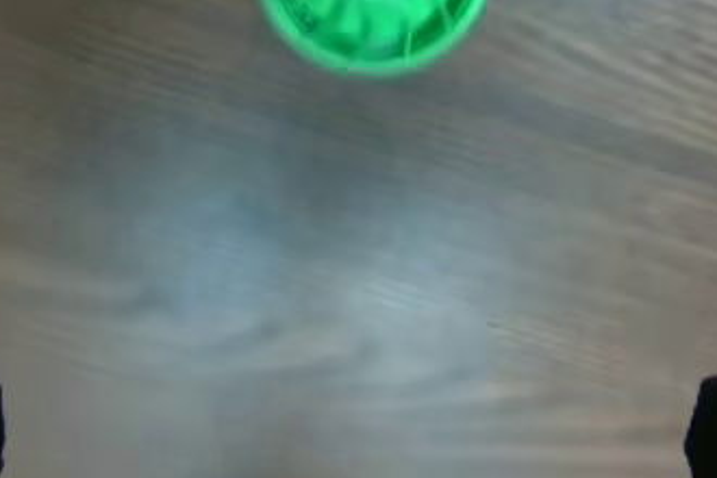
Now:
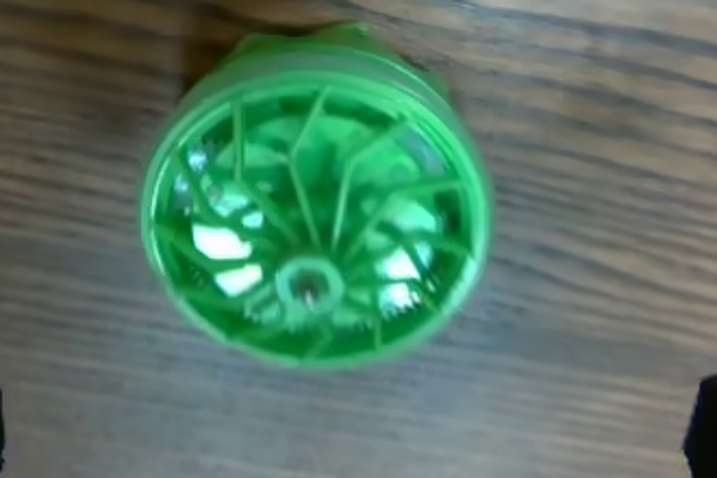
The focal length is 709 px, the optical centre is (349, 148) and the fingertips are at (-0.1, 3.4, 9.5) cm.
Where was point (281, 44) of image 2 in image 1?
out of view
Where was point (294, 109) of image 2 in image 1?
out of view
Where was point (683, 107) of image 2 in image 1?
out of view
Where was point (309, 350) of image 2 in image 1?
[356, 51]
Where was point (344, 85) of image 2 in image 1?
out of view
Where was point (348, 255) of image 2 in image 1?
out of view
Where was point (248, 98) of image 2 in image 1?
out of view
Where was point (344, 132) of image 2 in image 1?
out of view
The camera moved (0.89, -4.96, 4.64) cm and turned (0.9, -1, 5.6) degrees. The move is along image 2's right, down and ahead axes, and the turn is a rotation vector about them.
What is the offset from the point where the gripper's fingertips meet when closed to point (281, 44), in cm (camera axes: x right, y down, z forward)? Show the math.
Same point in image 1: out of view, so can't triangulate
Estimated depth ≈ 10.3 cm
Right of the camera = (x − centre x) × depth ÷ focal length = (281 − 349) × 10.3 ÷ 709 = -1.0 cm
Down from the camera = (y − centre y) × depth ÷ focal length = (44 − 148) × 10.3 ÷ 709 = -1.5 cm
From the fingertips = (right, down, depth) − fingertips = (-1.0, -1.5, 10.3) − (-0.1, 3.4, 9.5) = (-0.9, -4.9, 0.8) cm
Between the fingers? no
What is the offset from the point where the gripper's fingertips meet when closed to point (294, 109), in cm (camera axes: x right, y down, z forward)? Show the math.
Same point in image 1: out of view, so can't triangulate
Estimated depth ≈ 9.4 cm
Right of the camera = (x − centre x) × depth ÷ focal length = (294 − 349) × 9.4 ÷ 709 = -0.7 cm
Down from the camera = (y − centre y) × depth ÷ focal length = (109 − 148) × 9.4 ÷ 709 = -0.5 cm
From the fingertips = (right, down, depth) − fingertips = (-0.7, -0.5, 9.4) − (-0.1, 3.4, 9.5) = (-0.6, -3.9, -0.1) cm
Between the fingers? no
